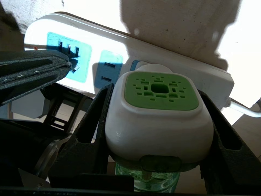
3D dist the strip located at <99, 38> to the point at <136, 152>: 4.1 inches
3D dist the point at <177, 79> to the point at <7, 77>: 4.2 inches
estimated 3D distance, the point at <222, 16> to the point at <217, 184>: 4.9 inches
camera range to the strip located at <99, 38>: 5.7 inches
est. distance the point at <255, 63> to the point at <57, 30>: 6.8 inches
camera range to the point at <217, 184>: 2.9 inches
